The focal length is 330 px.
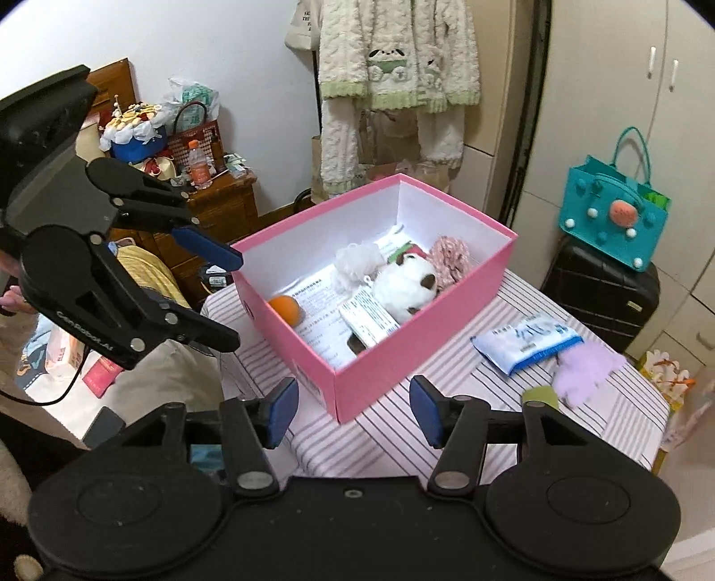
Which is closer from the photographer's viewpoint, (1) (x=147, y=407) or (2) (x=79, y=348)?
(1) (x=147, y=407)

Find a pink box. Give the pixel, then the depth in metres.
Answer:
(380, 385), 0.313 metres

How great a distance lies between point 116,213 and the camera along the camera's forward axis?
0.497 feet

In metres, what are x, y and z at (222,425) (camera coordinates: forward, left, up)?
(0.086, 0.037, -0.033)

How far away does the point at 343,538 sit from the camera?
0.152 ft

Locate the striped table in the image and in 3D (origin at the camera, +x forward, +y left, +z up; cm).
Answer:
(402, 443), at (30.4, -4.9, -13.0)

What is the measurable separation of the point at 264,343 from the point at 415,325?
0.192m

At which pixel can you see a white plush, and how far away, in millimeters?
(409, 286), 359 millimeters

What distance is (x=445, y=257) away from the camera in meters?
0.416

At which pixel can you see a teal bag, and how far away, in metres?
(617, 215), 0.586 metres

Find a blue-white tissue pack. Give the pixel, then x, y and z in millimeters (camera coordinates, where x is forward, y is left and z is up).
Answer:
(527,342), at (336, -196, -37)

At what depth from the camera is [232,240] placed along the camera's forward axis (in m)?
1.117

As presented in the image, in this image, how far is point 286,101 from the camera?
48.68 inches

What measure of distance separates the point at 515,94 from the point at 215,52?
3.678 feet

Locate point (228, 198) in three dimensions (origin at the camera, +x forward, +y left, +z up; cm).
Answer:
(100.3, 41.0, 36.5)

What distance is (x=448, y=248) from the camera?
415mm

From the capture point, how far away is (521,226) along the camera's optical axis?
103.1 centimetres

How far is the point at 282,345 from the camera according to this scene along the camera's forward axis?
1.044 feet

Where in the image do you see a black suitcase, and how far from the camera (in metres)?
(599, 291), 0.716 metres

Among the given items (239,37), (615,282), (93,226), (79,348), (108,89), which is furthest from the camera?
(239,37)

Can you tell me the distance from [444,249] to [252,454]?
1.293 feet

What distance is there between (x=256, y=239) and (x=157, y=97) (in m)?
1.084

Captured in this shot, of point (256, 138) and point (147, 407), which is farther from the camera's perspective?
point (256, 138)
